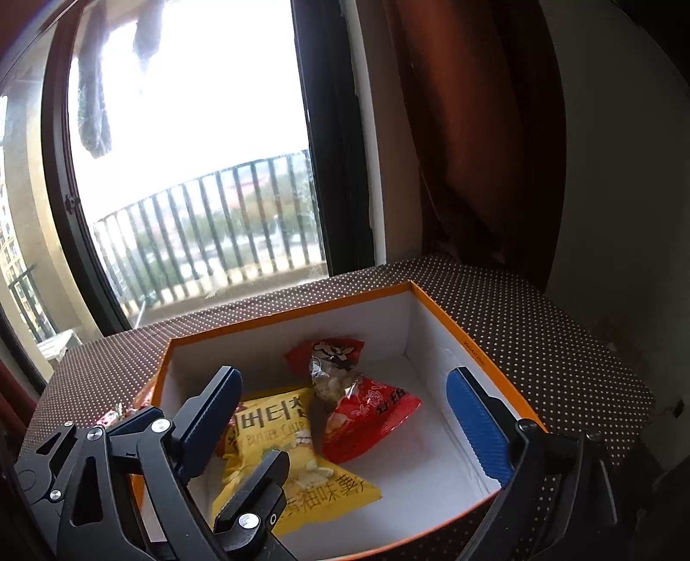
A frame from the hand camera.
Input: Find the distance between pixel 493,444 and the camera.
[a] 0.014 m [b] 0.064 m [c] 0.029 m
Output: b
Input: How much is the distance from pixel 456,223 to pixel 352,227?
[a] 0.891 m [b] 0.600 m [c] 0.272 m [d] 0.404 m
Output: c
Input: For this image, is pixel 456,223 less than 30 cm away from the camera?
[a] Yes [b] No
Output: b
